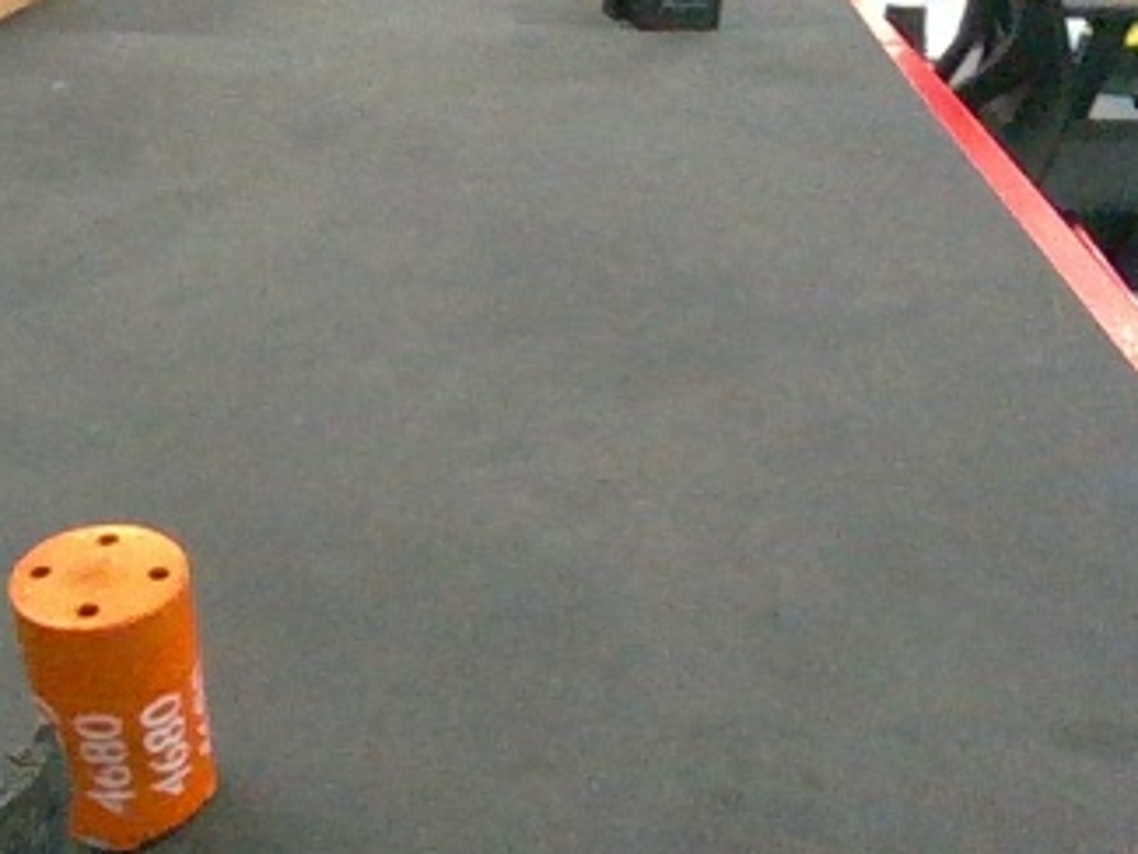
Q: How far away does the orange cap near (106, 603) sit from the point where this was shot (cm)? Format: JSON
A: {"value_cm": 35.0}
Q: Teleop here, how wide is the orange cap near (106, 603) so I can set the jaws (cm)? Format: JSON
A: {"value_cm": 4.0}
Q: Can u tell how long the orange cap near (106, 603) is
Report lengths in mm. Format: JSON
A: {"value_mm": 86}
